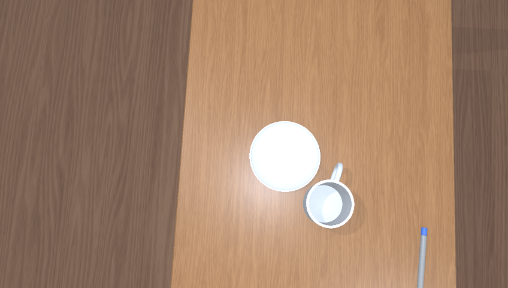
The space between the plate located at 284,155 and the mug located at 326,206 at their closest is 0.8 cm.
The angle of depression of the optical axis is 82 deg.
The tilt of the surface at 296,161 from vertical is 90 deg.
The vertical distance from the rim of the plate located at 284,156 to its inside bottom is 0.7 cm.
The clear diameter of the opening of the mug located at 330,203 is 7.4 cm.
